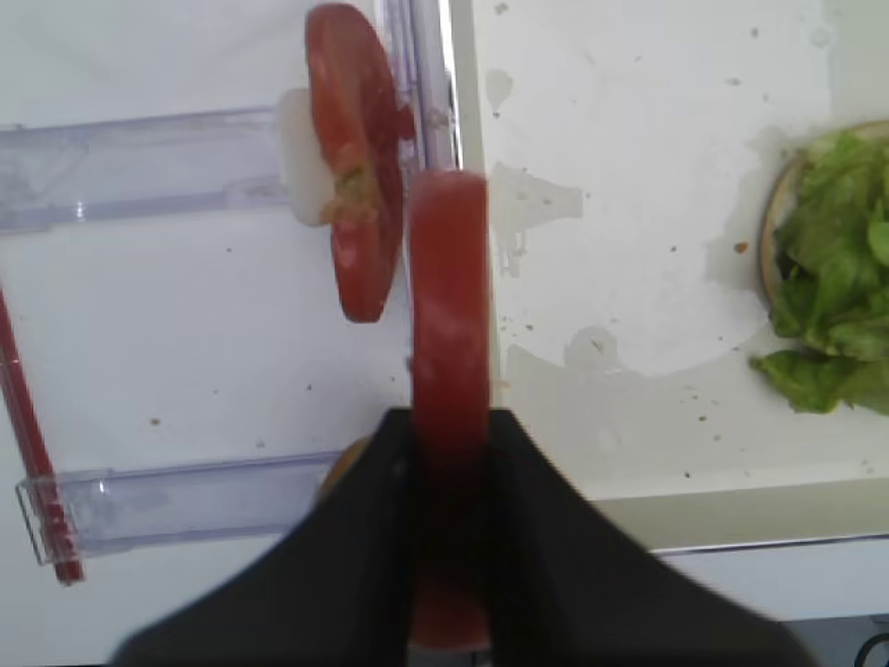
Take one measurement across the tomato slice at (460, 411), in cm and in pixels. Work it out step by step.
Physical size ~ 1.2 cm
Opposite edges: (413, 411), (488, 411)
Size in the image = 488 - 413 = 75 px
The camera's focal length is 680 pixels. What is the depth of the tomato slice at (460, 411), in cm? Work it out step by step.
Depth = focal length * physical size / size in the image = 680 * 1.2 / 75 = 10.9 cm
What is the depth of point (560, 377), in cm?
26.7
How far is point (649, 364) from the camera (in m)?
0.264
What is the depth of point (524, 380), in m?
0.267
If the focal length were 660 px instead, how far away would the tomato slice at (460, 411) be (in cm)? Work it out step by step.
Depth = focal length * physical size / size in the image = 660 * 1.2 / 75 = 10.6 cm
